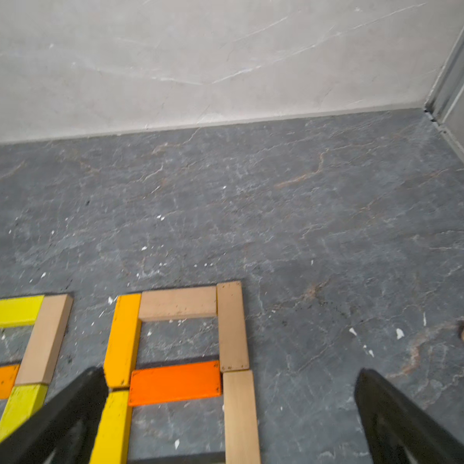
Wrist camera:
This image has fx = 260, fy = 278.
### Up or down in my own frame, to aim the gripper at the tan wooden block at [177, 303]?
down

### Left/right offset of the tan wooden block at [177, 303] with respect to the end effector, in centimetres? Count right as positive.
-6.8

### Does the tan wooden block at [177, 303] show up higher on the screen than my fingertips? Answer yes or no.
yes

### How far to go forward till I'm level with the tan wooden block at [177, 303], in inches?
6.7

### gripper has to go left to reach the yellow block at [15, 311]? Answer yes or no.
yes

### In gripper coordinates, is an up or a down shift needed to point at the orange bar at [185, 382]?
down

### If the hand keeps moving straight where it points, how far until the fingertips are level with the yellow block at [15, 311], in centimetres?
17.2

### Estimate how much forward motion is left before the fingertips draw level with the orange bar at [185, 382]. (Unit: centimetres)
10.3

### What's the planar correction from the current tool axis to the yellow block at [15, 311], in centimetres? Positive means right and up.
(-26.3, -12.9)

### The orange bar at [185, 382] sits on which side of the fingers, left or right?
left

